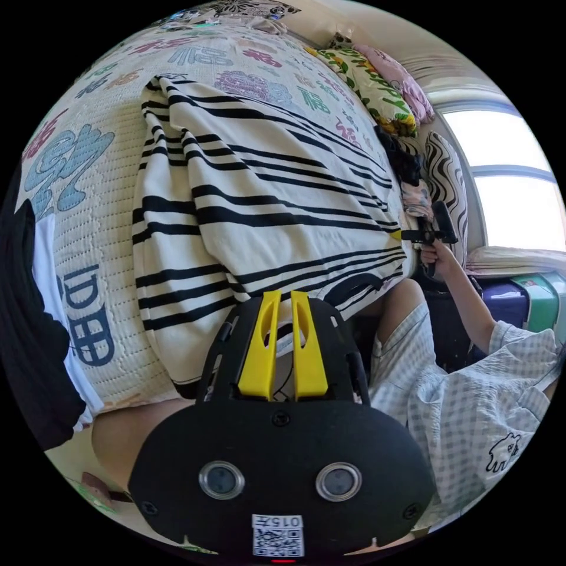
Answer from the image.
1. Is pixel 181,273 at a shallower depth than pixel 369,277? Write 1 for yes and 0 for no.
1
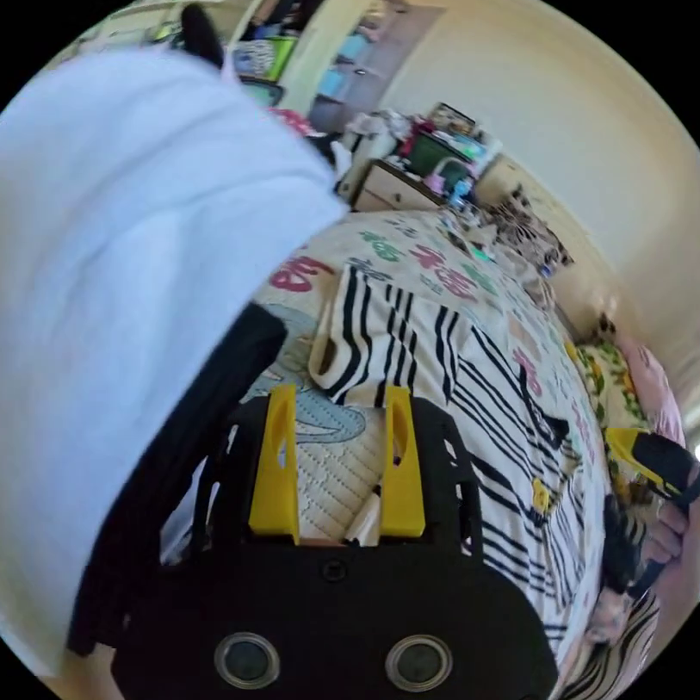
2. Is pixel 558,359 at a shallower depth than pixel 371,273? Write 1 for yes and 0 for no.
0
